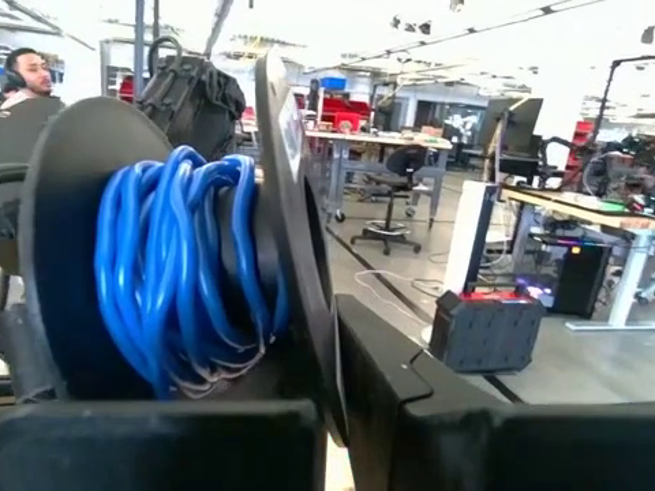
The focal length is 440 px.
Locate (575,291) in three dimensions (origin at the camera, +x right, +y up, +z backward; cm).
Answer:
(160.7, -29.7, -299.5)

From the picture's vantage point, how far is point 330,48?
198.41 inches

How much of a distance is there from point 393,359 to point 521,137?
3.930 m

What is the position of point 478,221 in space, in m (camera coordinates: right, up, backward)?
(0.765, 0.124, -2.313)

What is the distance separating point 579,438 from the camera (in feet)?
0.117

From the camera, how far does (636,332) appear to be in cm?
291.6

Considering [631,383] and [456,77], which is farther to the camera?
[456,77]

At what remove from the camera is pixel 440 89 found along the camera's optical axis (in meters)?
4.889

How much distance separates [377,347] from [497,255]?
3682mm

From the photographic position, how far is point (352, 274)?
3365mm

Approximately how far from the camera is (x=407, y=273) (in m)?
3.513

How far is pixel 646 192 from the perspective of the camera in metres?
2.975

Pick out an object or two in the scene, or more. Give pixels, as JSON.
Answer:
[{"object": "black round spool", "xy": [70, 259]}]

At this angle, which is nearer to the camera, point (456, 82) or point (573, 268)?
point (573, 268)

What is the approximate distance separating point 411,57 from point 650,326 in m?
3.498

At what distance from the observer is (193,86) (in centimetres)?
38.7
